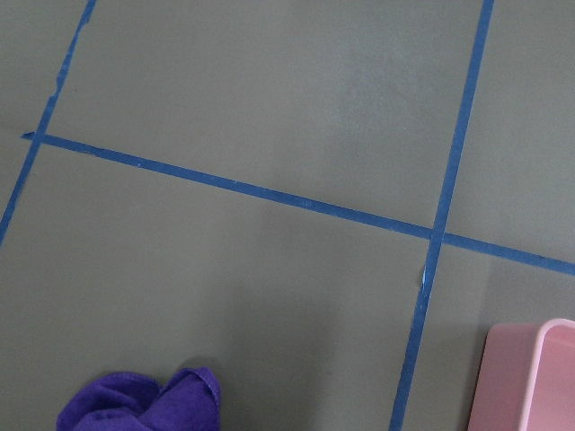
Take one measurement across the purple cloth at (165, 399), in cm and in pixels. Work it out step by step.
Physical size ≈ 13.1 cm
Opposite edges: (72, 399), (219, 399)
Size in pixels = 219 - 72 = 147 px
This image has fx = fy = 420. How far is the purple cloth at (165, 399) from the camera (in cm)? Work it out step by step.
Distance from the camera = focal length × physical size / size in pixels = 420 × 13.1 / 147 = 37.4 cm
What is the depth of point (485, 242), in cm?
36.8
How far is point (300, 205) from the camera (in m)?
0.388
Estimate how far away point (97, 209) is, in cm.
40.2
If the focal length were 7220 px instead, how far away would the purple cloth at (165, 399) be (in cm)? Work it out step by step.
Distance from the camera = focal length × physical size / size in pixels = 7220 × 13.1 / 147 = 643.4 cm
